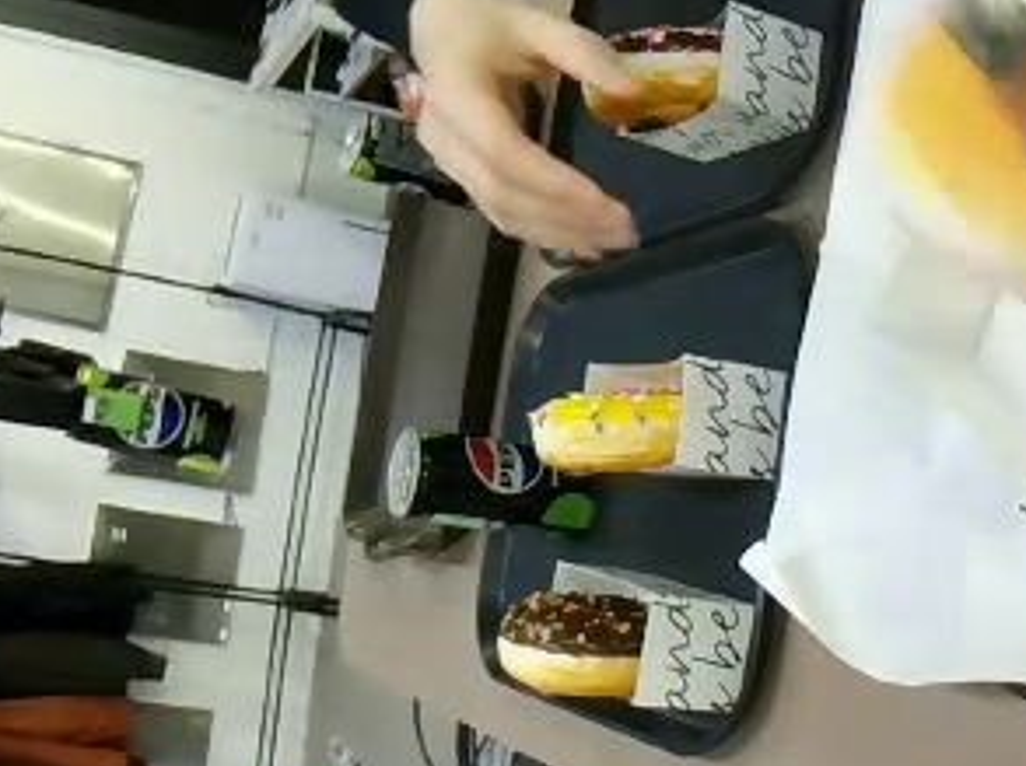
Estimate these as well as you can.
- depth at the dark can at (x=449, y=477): 68 cm
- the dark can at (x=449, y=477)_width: 5 cm
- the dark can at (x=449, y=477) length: 12 cm
